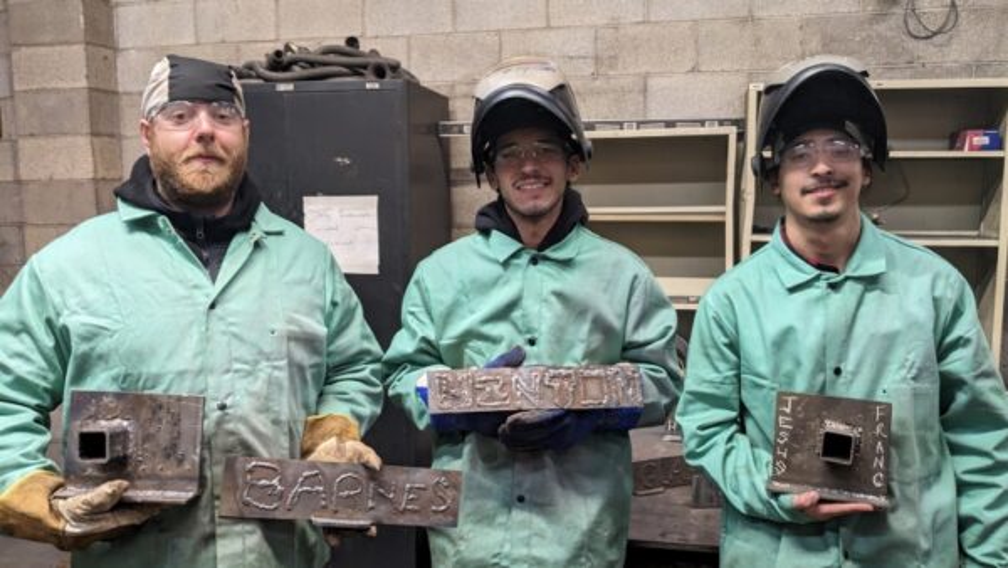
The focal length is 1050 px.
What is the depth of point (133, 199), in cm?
166.1
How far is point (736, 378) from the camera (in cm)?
162.4
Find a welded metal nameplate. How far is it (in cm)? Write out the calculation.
Location: (338, 493)
Edge pixels: (222, 486), (457, 499)
Size in the image = sqrt((457 - 222)**2 + (499 - 486)**2) = 235 px
Real size ~ 35.3 cm
Distance = focal length * real size / size in the image = 1050 * 35.3 / 235 = 157.7 cm
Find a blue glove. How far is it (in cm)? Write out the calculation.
Location: (561, 427)
Edge pixels: (498, 436), (639, 415)
Size in the image = sqrt((639 - 498)**2 + (436 - 415)**2) = 143 px
Real size ~ 22.2 cm
Distance = focal length * real size / size in the image = 1050 * 22.2 / 143 = 163.0 cm
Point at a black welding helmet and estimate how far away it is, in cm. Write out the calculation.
Location: (819, 108)
Edge pixels: (760, 120), (877, 98)
Size in the image = sqrt((877 - 760)**2 + (120 - 98)**2) = 119 px
Real size ~ 18.3 cm
Distance = focal length * real size / size in the image = 1050 * 18.3 / 119 = 161.5 cm
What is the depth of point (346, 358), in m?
1.77
